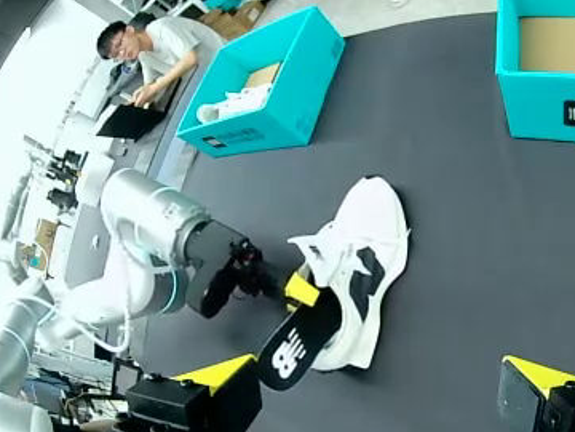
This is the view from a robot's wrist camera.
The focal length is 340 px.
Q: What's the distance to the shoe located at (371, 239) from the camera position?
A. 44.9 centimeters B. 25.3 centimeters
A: A
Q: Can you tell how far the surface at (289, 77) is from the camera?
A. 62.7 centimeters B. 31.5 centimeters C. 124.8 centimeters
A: A
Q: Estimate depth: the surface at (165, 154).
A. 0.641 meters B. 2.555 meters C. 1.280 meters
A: C
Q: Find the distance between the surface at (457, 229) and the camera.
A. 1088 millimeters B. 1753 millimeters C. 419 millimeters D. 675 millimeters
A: C
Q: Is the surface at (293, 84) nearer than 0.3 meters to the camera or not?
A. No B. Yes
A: A
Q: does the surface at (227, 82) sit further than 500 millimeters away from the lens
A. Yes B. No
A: A
